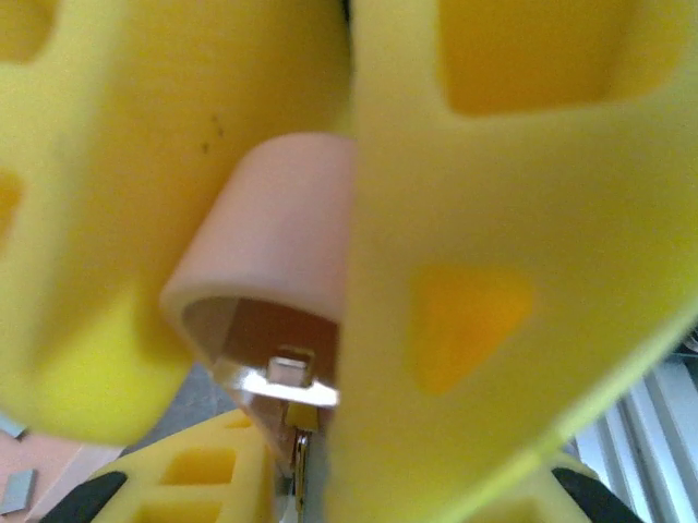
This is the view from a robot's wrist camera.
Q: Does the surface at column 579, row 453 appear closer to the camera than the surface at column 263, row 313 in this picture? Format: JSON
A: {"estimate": false}
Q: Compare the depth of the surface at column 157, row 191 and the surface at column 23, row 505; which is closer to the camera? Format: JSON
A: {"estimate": "surface at column 157, row 191"}
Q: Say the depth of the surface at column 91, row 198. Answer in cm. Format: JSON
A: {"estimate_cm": 2.7}
